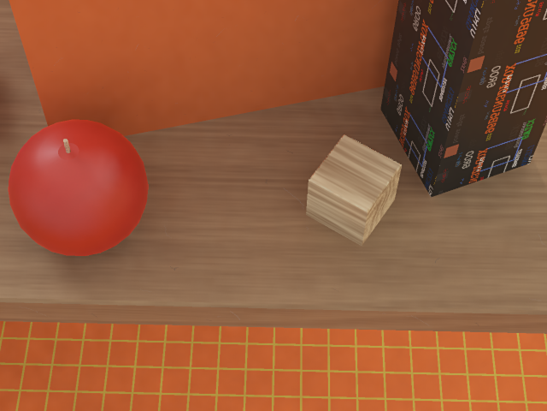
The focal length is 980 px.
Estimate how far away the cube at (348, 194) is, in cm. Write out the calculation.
True size ~ 5.5 cm
Edges: (330, 228), (374, 149)
Size in pixels = sqrt((374 - 330)**2 + (228 - 149)**2) = 90 px
Distance = focal length * true size / size in pixels = 980 * 5.5 / 90 = 59.9 cm
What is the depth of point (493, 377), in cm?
138.9
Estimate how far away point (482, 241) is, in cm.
59.8
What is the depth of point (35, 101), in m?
0.653
